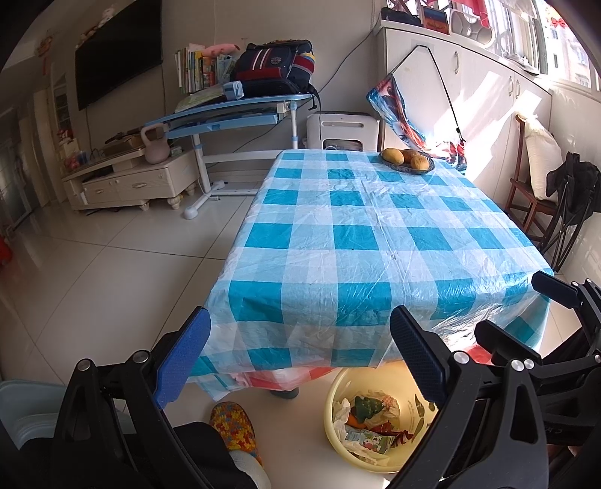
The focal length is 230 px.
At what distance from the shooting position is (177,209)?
1.294m

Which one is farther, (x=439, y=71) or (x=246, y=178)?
(x=246, y=178)

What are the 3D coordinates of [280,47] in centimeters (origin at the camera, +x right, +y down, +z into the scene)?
(-7.8, -82.9, 71.0)

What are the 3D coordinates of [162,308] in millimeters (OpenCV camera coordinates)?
(-506, 238, 726)

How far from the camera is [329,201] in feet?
1.214

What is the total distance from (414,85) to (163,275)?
56.05 inches

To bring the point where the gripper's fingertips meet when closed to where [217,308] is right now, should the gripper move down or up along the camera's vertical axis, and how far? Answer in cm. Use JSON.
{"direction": "down", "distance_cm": 3.3}

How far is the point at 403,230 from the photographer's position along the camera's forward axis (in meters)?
0.302

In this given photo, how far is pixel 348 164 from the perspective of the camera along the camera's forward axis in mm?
510

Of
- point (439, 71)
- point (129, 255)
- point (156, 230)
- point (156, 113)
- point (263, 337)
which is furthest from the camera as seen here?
point (156, 113)

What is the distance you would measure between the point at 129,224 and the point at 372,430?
1603 millimetres

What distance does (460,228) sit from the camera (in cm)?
29.8

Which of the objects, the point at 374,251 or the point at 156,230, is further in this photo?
the point at 156,230

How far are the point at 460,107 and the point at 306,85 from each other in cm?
78.0

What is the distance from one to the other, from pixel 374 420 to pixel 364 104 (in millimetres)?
1397

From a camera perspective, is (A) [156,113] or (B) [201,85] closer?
(B) [201,85]

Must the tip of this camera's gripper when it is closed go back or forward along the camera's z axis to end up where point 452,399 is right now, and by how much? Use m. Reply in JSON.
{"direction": "back", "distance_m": 0.085}

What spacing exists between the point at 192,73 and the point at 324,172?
3.673 feet

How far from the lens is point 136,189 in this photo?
3.978 feet

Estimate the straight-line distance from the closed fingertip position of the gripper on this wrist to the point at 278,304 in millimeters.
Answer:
97

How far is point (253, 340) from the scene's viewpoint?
26.1 centimetres

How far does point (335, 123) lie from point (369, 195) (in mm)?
775

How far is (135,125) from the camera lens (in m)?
1.305

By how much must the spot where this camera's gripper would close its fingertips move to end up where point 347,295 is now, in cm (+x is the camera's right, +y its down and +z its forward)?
(4.7, 1.5, 8.6)

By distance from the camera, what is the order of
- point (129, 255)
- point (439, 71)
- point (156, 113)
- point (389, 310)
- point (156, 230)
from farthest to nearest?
point (156, 113) > point (156, 230) > point (129, 255) > point (439, 71) > point (389, 310)

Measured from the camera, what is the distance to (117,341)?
59.6 centimetres

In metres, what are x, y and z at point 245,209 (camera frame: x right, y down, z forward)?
(-0.292, -0.190, 1.243)
